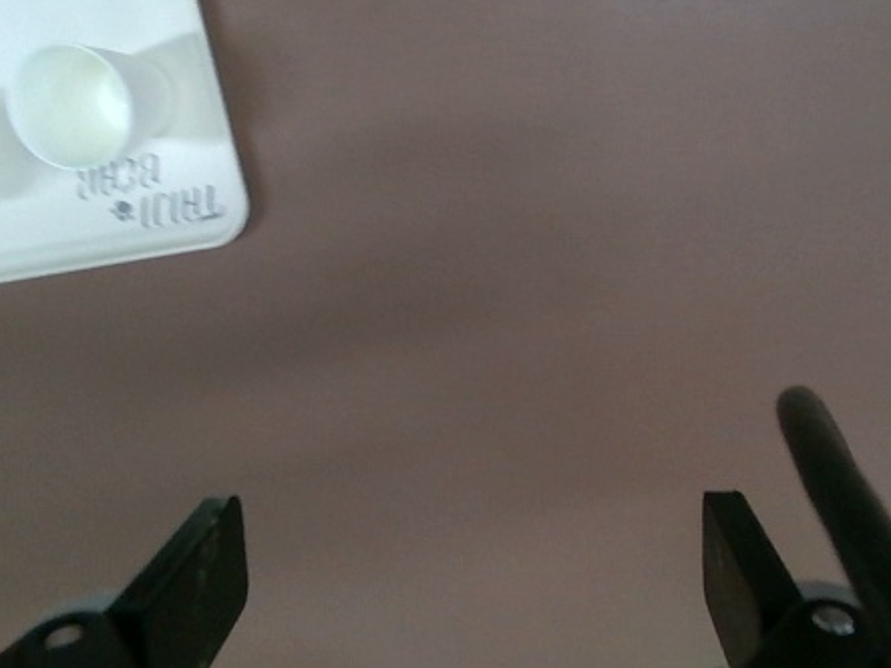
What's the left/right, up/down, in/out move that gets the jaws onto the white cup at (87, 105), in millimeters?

left 266 millimeters, up 94 millimeters, forward 348 millimeters

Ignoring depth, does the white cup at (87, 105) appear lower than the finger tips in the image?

no

